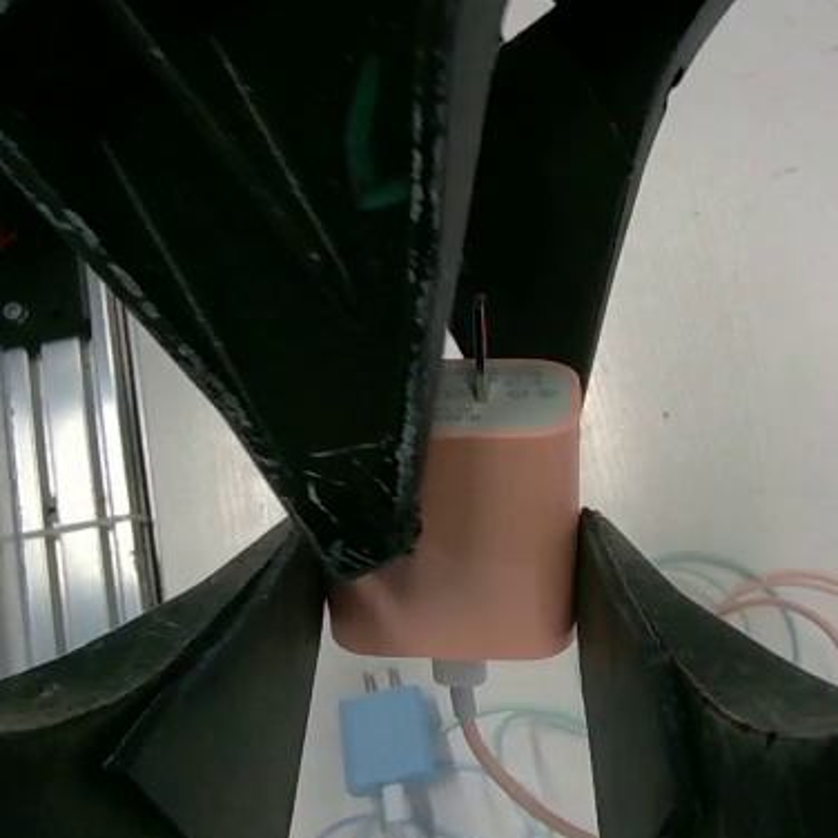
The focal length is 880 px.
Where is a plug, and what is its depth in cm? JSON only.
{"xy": [386, 725], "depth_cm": 41.9}
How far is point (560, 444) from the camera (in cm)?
12.9
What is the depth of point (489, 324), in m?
0.181
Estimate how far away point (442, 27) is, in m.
0.089
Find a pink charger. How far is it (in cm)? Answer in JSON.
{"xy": [480, 591], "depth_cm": 13.6}
